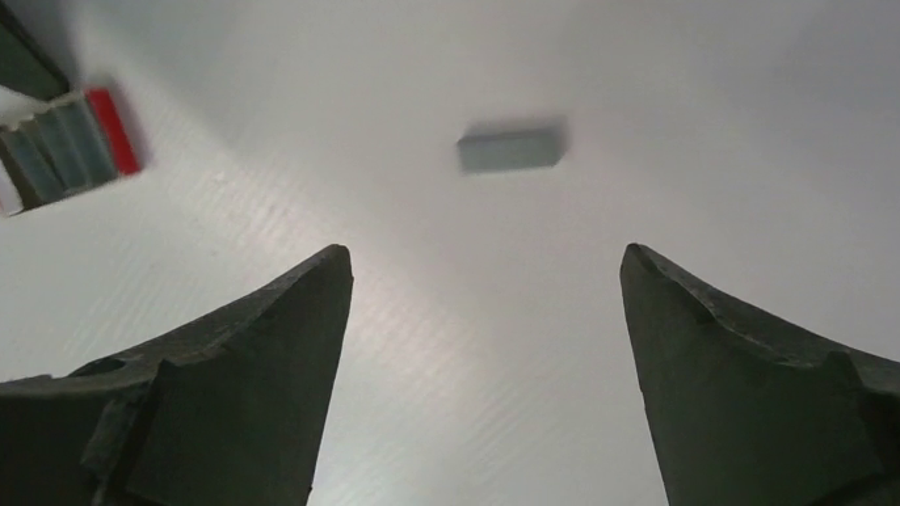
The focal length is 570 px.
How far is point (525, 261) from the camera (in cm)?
22.0
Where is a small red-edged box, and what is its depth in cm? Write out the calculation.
Pixel: (59, 152)
Edge pixels: (37, 112), (70, 196)
Size in pixels = √((70 − 37)² + (196 − 112)²) = 90 px
True size ≈ 3.7 cm
Depth = focal length × true size / size in pixels = 570 × 3.7 / 90 = 23.4 cm
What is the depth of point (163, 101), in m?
0.227
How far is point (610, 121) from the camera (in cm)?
20.1
